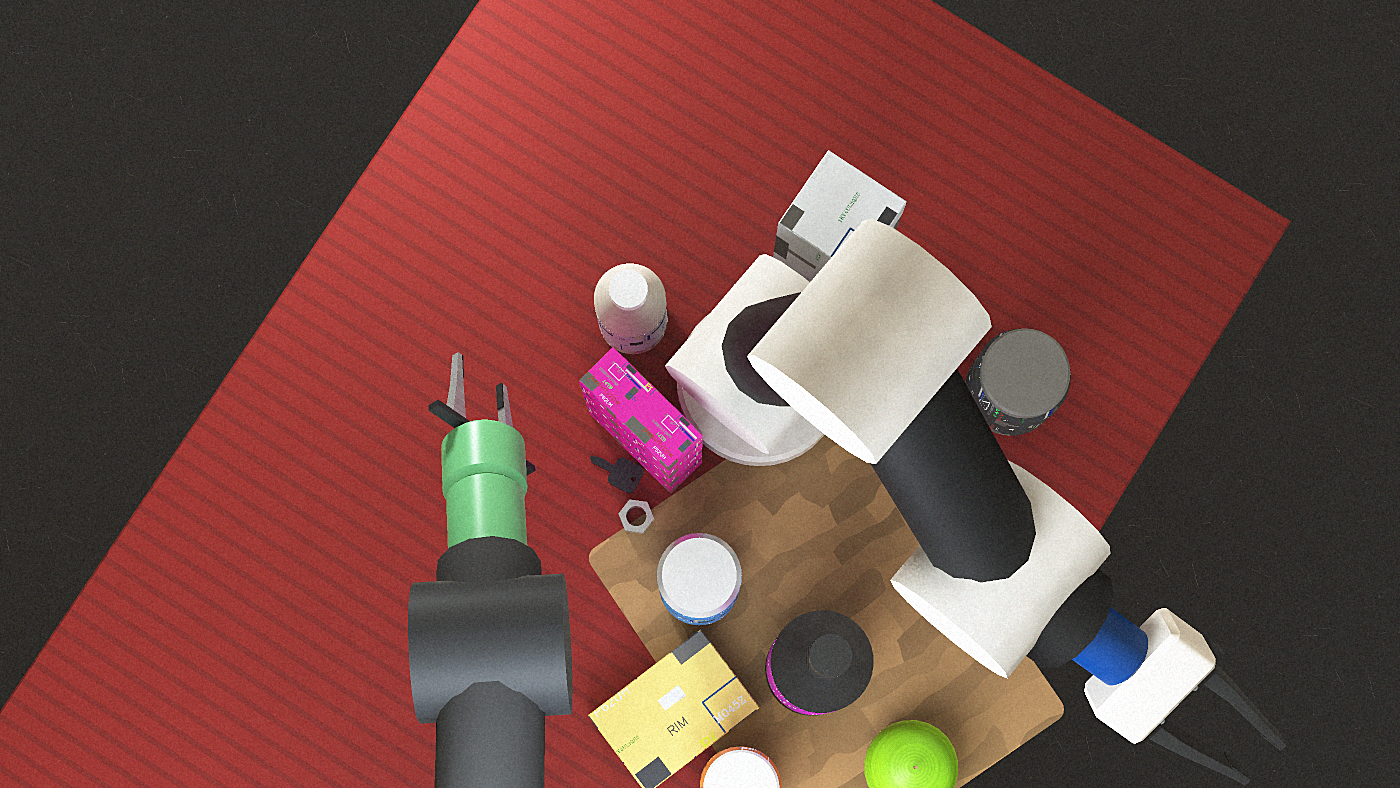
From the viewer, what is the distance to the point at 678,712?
6.535ft

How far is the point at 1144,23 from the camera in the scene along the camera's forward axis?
9.726ft

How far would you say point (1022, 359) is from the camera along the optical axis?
77.68 inches

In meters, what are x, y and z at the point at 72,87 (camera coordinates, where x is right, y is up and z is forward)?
(-0.743, 0.363, 2.952)

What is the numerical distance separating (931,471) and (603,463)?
1.709 feet

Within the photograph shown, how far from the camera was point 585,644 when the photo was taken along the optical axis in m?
2.046

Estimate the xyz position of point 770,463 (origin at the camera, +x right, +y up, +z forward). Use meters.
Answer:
(0.058, -0.057, 2.049)

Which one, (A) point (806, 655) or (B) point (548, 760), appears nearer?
(A) point (806, 655)

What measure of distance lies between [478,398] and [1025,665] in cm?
50.2

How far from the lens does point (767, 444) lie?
1.885m

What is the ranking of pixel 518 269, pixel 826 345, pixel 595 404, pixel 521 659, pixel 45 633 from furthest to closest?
pixel 45 633 > pixel 518 269 > pixel 595 404 > pixel 521 659 > pixel 826 345

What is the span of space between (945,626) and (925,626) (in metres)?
0.321

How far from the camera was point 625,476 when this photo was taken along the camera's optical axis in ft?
6.763

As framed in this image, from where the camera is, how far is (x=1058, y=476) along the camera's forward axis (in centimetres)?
206.6

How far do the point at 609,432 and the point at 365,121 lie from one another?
1006 mm

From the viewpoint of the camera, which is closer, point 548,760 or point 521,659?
point 521,659

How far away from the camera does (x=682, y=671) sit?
1996mm

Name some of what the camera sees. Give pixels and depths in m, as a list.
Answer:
- bottle (631, 308): 1.943 m
